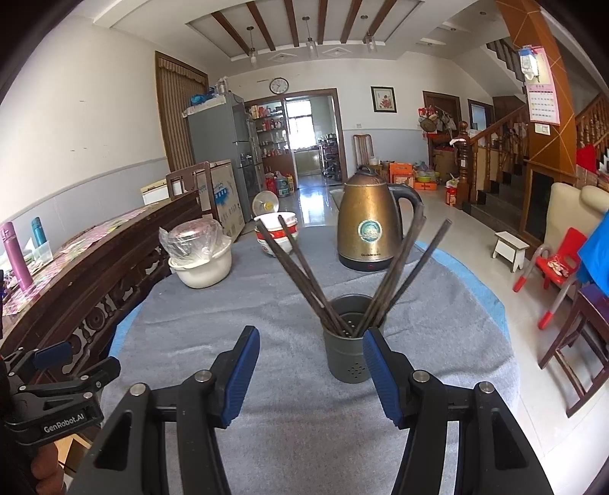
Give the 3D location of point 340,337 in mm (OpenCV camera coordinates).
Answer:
(36, 76, 249)

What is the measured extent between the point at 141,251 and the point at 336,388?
67.0 cm

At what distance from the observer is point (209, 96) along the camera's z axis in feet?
7.316

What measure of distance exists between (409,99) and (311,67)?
6.777 feet

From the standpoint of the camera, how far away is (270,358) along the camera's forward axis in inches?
14.11

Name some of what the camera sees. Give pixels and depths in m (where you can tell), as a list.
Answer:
- cup [349, 342]: 0.249 m
- chopsticks [300, 274]: 0.260 m
- chair [582, 342]

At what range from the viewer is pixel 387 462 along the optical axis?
187 mm

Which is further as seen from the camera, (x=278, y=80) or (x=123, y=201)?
(x=278, y=80)

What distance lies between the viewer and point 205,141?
8.134ft

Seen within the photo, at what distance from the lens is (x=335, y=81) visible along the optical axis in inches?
135.44

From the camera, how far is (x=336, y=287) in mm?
505

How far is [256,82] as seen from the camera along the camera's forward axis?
3.409m

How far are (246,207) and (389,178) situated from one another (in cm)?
274.0

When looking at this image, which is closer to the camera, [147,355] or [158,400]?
[158,400]

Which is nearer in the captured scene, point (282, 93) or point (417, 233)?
point (417, 233)

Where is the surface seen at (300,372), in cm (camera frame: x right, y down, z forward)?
(-1.1, 15.5, 32.8)

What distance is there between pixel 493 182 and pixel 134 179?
13.755 ft

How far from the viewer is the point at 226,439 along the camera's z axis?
233 mm
